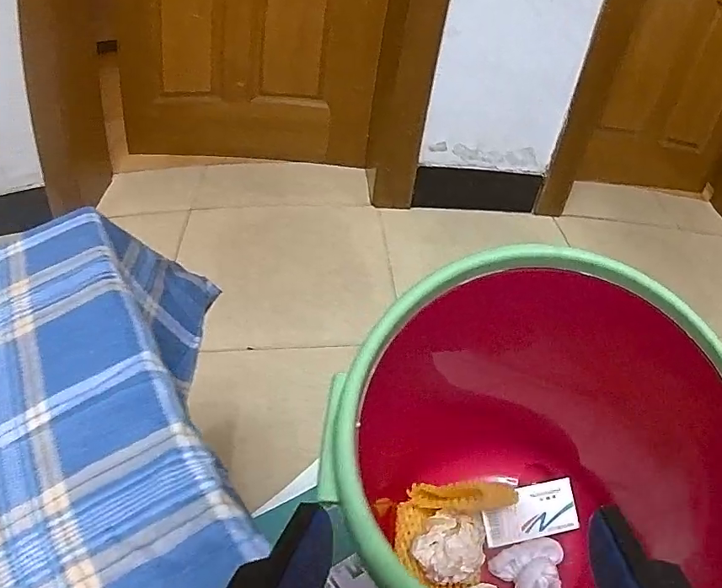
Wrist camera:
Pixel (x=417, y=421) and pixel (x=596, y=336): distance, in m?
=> 0.143 meters
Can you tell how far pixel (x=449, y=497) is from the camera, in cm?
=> 39.0 centimeters
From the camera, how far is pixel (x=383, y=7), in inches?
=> 46.7 inches
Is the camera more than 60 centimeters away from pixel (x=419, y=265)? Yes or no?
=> Yes
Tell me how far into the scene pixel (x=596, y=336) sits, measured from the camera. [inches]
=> 12.9 inches
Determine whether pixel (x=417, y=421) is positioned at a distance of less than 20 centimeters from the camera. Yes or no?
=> No
